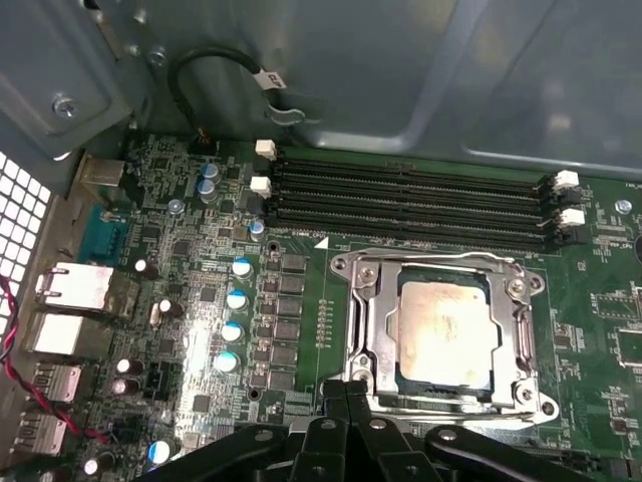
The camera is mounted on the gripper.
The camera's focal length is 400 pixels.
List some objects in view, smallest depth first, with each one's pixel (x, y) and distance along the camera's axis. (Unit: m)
metal screw: [262, 436]; 0.106 m
metal screw: [446, 435]; 0.108 m
metal screw: [378, 424]; 0.118 m
metal screw: [63, 106]; 0.131 m
metal screw: [140, 16]; 0.141 m
metal screw: [134, 50]; 0.147 m
metal screw: [156, 57]; 0.157 m
black cable: [176, 66]; 0.158 m
green motherboard: [243, 328]; 0.175 m
metal screw: [517, 287]; 0.183 m
blue silver capacitor: [206, 189]; 0.188 m
metal screw: [176, 207]; 0.191 m
blue silver capacitor: [212, 172]; 0.192 m
black RAM slot: [328, 222]; 0.192 m
black RAM slot: [375, 208]; 0.196 m
black RAM slot: [331, 187]; 0.197 m
black RAM slot: [401, 175]; 0.202 m
metal screw: [623, 207]; 0.204 m

